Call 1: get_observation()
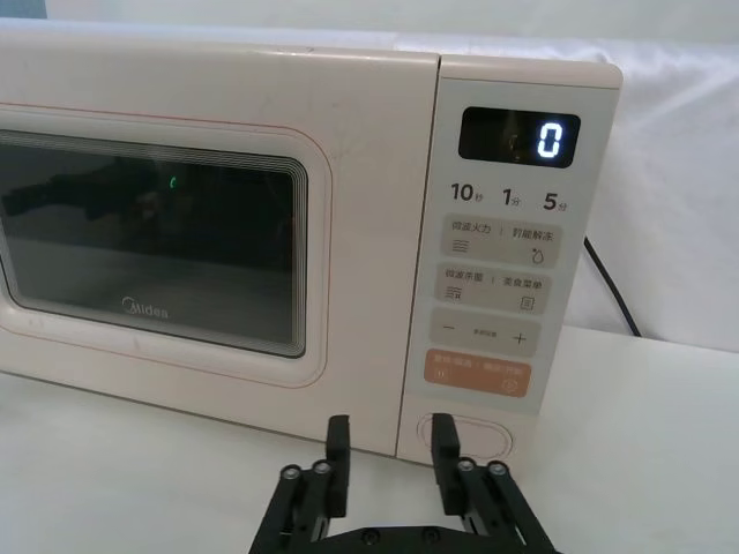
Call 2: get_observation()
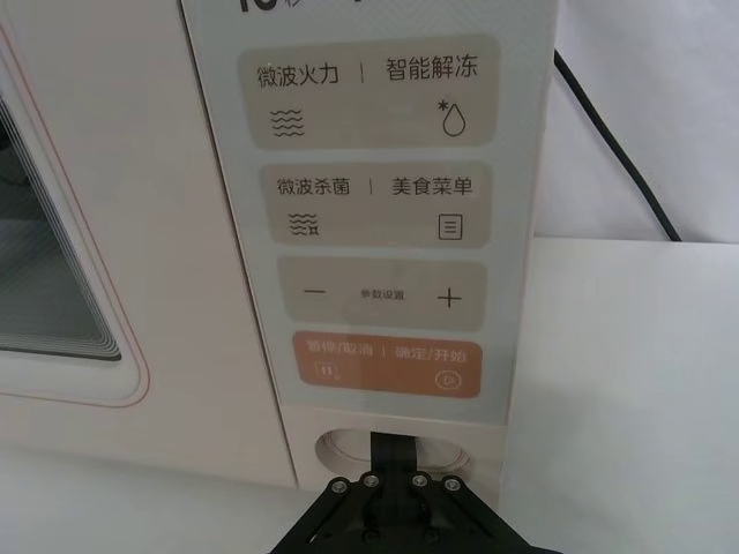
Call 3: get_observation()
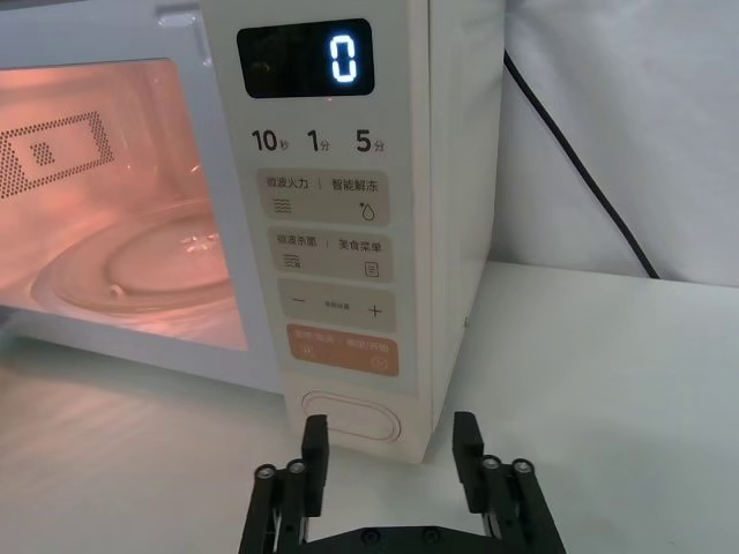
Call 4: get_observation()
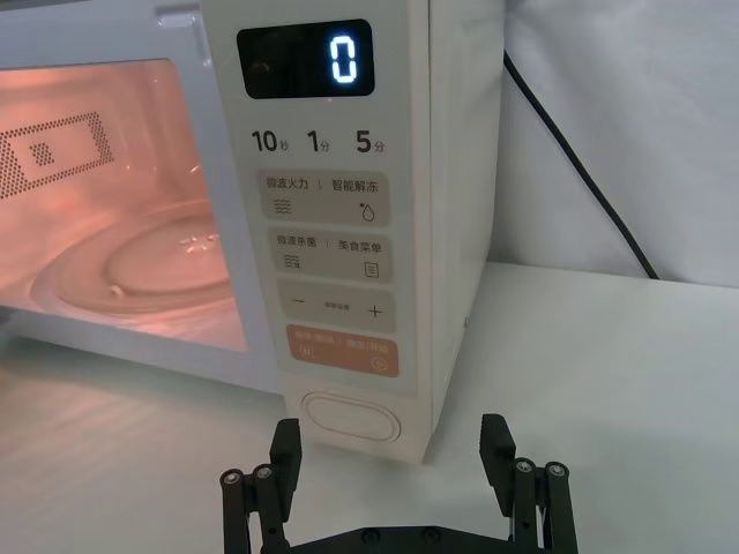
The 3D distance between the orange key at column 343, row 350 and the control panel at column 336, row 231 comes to six centimetres.
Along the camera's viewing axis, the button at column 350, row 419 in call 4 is twenty-five centimetres out.
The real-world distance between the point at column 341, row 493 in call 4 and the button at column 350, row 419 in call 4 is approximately five centimetres.
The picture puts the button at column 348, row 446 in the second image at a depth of eighteen centimetres.
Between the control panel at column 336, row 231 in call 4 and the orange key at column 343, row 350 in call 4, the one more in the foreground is the control panel.
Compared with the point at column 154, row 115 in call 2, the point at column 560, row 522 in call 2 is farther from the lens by seven centimetres.
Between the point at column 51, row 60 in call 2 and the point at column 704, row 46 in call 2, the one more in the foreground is the point at column 51, row 60 in call 2.
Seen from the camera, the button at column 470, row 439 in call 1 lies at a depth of twenty-eight centimetres.
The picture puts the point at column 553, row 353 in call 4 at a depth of thirty-five centimetres.
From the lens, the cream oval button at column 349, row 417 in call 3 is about twenty-five centimetres away.
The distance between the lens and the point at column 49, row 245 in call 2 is fifteen centimetres.
